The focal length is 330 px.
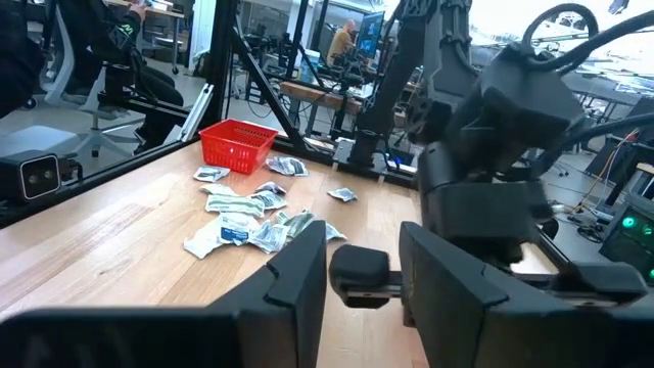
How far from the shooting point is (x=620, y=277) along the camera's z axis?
0.20 m

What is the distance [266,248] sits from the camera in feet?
1.25

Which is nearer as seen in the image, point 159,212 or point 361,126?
point 159,212

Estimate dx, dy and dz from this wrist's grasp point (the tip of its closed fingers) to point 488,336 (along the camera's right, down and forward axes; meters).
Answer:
(0.019, 0.008, -0.051)

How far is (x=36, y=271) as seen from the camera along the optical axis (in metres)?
0.27

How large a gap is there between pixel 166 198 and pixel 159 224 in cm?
6.4

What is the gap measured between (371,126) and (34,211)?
22.30 inches

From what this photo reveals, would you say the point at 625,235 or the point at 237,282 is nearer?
the point at 237,282

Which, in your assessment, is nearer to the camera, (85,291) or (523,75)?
(523,75)

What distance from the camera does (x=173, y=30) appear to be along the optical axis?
13.074 ft

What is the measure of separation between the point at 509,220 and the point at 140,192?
422mm

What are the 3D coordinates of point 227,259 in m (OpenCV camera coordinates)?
(-0.103, 0.079, 0.354)

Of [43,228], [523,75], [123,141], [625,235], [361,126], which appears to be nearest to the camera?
[523,75]

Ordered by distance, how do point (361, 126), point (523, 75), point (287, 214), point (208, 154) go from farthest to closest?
point (361, 126) → point (208, 154) → point (287, 214) → point (523, 75)

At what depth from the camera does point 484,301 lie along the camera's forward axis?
5.9 centimetres

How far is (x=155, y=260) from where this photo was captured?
0.33 m

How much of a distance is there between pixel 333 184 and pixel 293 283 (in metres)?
0.57

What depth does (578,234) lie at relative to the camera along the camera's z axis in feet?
8.98

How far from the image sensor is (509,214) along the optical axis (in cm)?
19.4

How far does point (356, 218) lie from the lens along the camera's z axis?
522 mm

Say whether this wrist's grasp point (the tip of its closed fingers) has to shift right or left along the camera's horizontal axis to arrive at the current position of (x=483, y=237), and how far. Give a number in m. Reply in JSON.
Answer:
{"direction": "right", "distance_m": 0.082}

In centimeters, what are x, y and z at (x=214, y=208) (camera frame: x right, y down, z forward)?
(-14.3, 3.0, 43.3)

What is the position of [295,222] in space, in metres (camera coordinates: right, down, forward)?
(-0.037, 0.050, 0.445)

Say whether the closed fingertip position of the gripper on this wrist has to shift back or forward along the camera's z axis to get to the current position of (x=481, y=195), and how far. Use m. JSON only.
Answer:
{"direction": "forward", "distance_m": 0.093}

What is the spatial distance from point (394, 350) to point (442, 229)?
0.15 m

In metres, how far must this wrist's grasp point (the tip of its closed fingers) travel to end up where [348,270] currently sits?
0.10

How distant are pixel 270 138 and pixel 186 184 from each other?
0.18 meters
